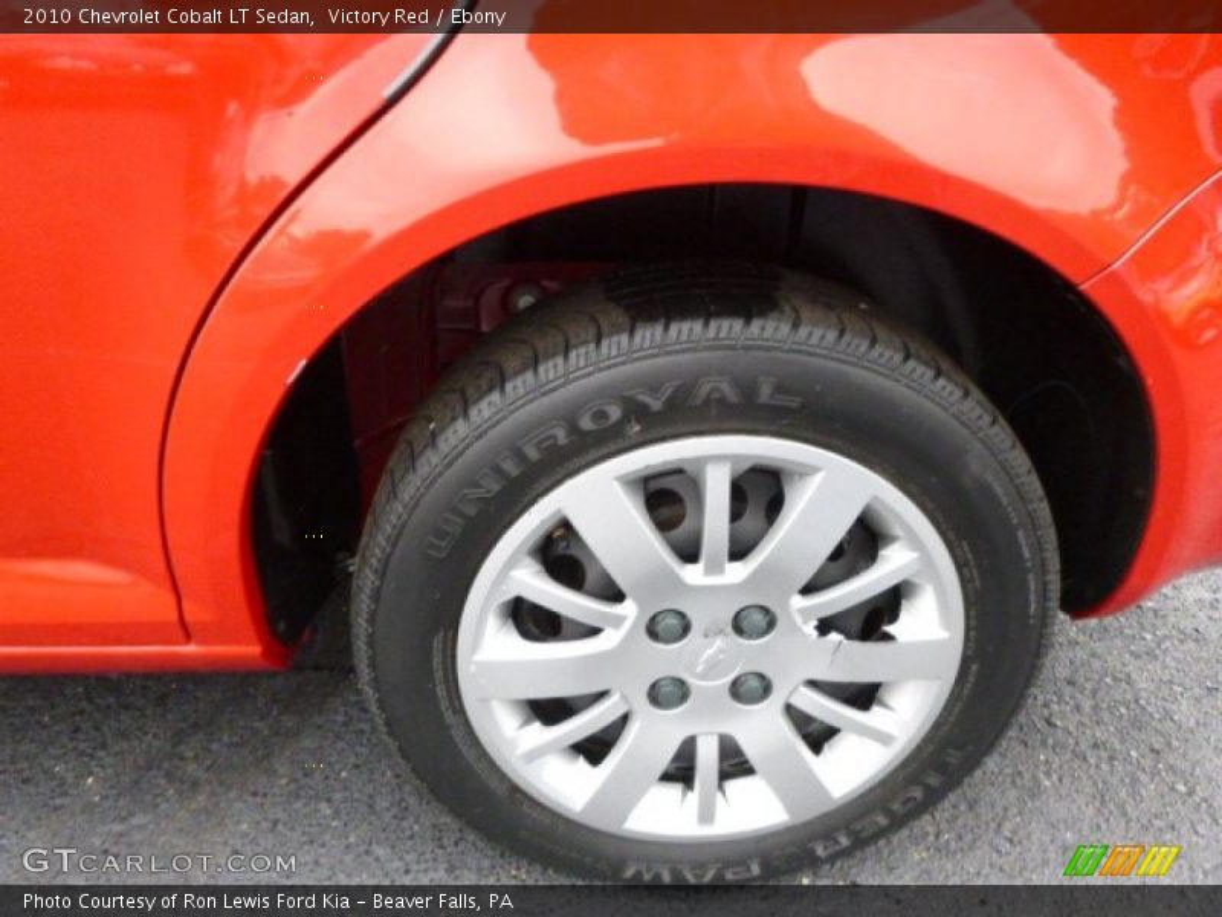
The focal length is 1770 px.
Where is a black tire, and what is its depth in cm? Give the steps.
Position in the image: (750, 370)
Edges: (359, 572), (1031, 474)
Apparent span = sqrt((1031 - 359)^2 + (572 - 474)^2) = 679 px
Physical span ≈ 52.8 cm
Depth = focal length * physical span / apparent span = 1770 * 52.8 / 679 = 137.6 cm
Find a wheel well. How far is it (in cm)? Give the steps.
Position in the image: (723, 222)
Edges: (295, 387), (1114, 338)
Apparent span = sqrt((1114 - 295)^2 + (387 - 338)^2) = 820 px
Physical span ≈ 70.1 cm
Depth = focal length * physical span / apparent span = 1770 * 70.1 / 820 = 151.3 cm
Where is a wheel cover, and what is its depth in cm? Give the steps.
Position in the image: (709, 665)
Edges: (462, 688), (961, 596)
Apparent span = sqrt((961 - 462)^2 + (688 - 596)^2) = 507 px
Physical span ≈ 41.4 cm
Depth = focal length * physical span / apparent span = 1770 * 41.4 / 507 = 144.5 cm
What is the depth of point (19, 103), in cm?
124.8
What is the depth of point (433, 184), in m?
1.26
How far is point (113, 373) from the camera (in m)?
1.34
